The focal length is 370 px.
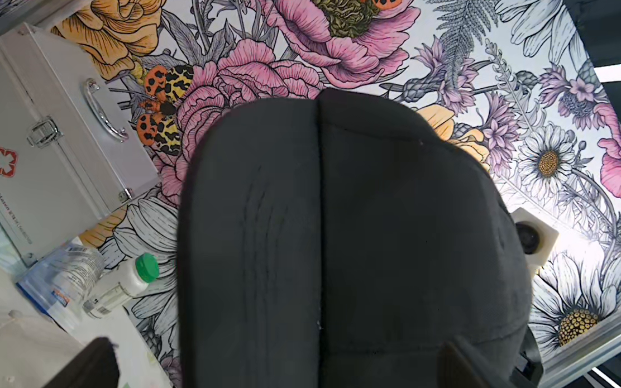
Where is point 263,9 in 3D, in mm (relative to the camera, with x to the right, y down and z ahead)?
(-85, -312, 641)

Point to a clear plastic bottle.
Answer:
[65, 281]

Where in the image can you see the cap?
(337,257)

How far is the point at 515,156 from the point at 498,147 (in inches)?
1.42

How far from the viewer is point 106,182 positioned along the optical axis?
47.4 cm

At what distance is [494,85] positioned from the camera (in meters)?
0.712

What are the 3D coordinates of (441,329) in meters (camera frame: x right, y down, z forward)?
(0.045, 0.043, 0.142)

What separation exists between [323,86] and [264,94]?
0.356 ft

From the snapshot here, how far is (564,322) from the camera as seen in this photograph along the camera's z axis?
2.690 ft

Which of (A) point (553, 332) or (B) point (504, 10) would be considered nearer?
(B) point (504, 10)

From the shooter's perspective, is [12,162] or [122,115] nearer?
[12,162]

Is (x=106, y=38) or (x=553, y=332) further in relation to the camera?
(x=553, y=332)

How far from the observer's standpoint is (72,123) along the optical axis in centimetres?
45.5

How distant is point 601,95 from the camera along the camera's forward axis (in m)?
0.739

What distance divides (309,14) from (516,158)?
1.531 feet

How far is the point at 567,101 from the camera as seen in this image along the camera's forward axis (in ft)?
2.405

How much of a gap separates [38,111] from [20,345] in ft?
0.864

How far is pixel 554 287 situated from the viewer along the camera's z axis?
80.2 centimetres

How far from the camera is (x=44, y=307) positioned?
47.0 cm
